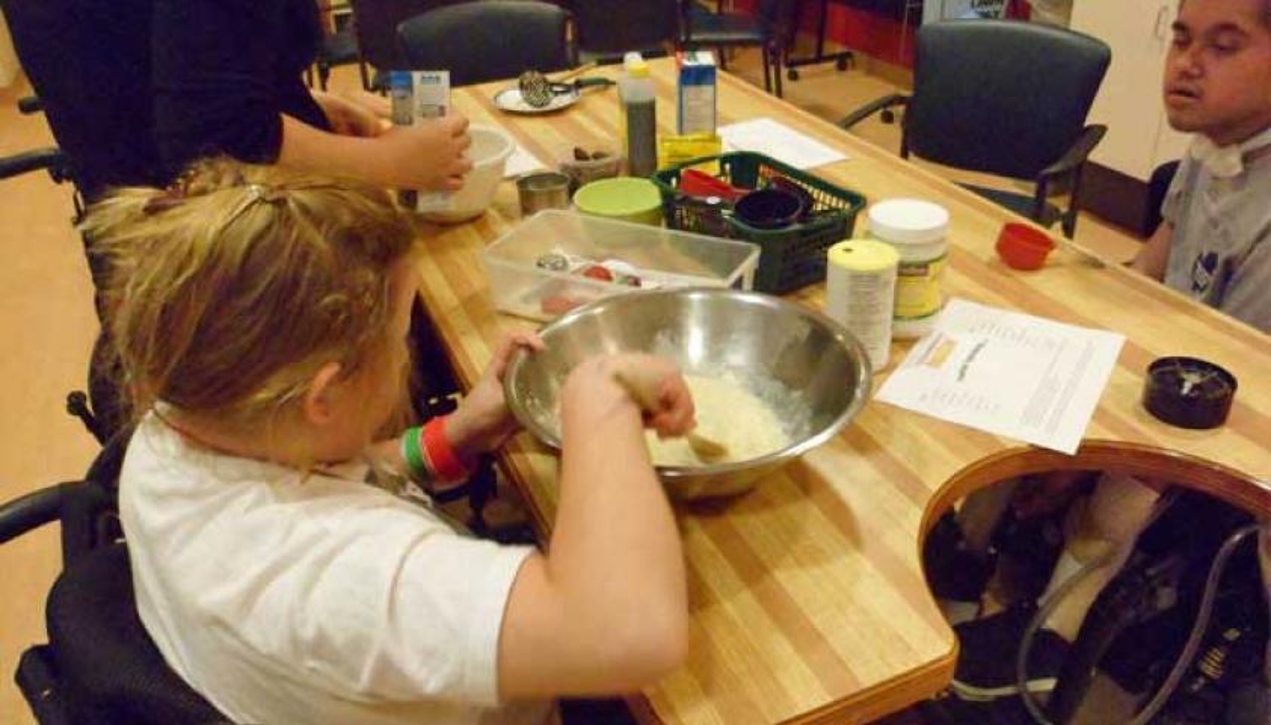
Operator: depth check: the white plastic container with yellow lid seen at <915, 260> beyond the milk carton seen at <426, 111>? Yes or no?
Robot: no
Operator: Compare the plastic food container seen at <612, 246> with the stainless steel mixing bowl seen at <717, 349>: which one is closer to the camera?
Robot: The stainless steel mixing bowl is closer.
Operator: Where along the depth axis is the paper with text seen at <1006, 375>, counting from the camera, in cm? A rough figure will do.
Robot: Maybe 146 cm.
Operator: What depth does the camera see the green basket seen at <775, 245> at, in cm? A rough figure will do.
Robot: The camera is 156 cm from the green basket seen at <775, 245>.
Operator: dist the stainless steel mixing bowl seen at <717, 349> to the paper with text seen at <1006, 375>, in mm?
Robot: 304 mm
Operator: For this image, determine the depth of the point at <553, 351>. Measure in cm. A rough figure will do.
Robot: The depth is 143 cm.
